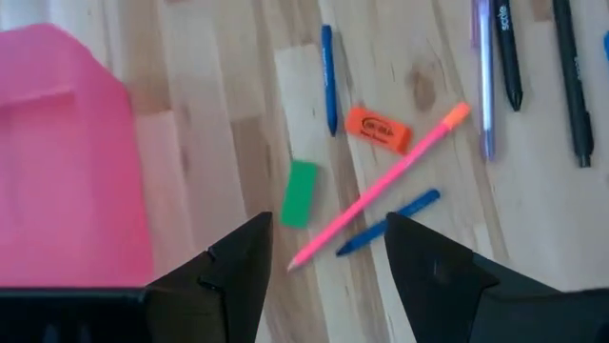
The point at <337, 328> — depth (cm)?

22.5

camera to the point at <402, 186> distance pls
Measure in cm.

23.2

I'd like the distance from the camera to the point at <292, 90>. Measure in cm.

24.3

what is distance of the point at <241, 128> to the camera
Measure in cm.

24.2

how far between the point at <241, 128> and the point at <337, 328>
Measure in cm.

16.7

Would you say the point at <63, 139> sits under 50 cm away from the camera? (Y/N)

Y.

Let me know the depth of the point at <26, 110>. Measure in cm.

25.1

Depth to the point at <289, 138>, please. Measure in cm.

24.0

